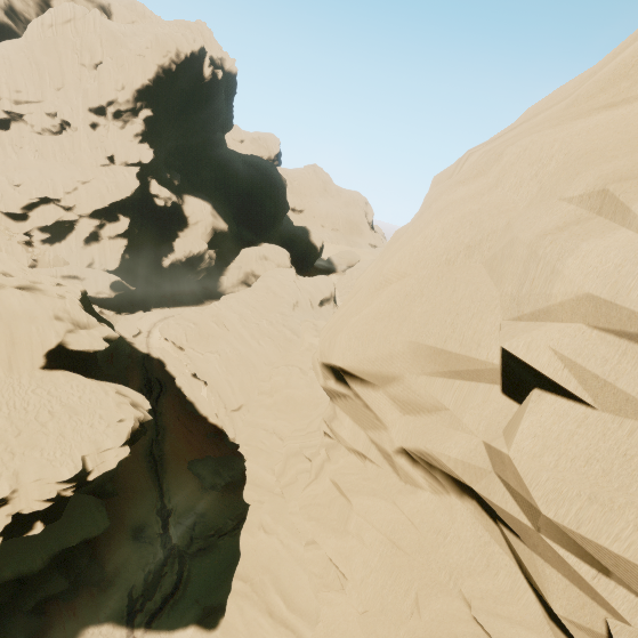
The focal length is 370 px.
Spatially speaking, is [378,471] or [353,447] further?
[353,447]

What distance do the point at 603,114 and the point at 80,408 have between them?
24.2 metres

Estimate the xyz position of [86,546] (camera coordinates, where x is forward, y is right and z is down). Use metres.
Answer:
(28.24, -18.65, 18.23)

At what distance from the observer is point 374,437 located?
7556 millimetres

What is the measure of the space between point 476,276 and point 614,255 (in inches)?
70.1

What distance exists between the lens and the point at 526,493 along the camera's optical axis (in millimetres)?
3714

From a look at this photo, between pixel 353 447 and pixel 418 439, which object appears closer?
pixel 418 439

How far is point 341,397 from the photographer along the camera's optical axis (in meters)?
8.68

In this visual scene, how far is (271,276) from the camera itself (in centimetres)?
5765

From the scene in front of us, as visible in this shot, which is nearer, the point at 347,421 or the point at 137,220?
the point at 347,421

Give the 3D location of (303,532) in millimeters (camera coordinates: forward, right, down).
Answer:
(12252, -551, 7281)

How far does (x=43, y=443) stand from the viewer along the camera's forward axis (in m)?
17.6

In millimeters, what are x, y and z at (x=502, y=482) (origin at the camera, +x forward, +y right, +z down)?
(4393, 2189, 1957)

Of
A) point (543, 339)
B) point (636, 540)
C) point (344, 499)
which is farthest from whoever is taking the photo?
point (344, 499)

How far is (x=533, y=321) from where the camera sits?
13.2 ft

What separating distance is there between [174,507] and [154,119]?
2312 inches

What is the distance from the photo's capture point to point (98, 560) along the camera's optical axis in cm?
2885

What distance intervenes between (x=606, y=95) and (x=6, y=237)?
222 feet

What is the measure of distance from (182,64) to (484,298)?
73.1m

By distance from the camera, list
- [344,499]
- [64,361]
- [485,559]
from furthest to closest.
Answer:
[64,361]
[344,499]
[485,559]

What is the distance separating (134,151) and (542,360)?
70950 mm

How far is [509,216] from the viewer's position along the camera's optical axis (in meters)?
4.80

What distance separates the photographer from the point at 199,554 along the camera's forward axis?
32189mm
